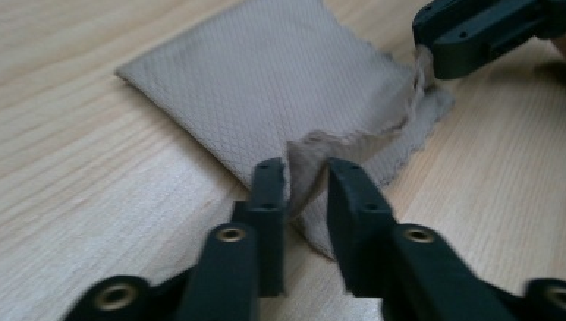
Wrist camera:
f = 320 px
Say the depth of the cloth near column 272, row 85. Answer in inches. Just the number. 6.2
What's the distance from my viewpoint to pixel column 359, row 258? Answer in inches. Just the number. 2.9
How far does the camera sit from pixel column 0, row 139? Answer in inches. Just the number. 4.5
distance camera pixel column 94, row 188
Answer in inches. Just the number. 4.4
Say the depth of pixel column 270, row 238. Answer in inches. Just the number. 2.8
